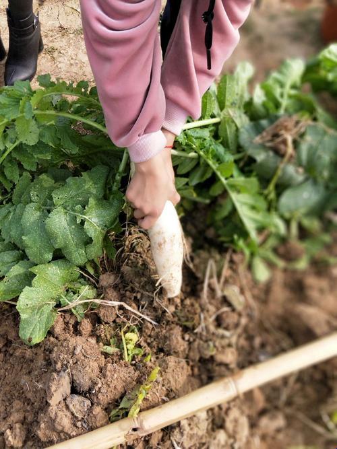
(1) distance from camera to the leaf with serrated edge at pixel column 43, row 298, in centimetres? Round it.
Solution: 129 centimetres.
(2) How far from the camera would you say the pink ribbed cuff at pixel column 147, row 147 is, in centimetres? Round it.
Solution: 112 centimetres.
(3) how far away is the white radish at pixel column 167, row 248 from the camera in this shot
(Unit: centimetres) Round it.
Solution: 133 centimetres.
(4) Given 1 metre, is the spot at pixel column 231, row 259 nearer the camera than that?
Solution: Nope.
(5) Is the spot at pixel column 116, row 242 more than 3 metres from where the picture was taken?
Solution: Nope.
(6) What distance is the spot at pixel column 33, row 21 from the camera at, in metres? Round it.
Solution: 1.33 metres.
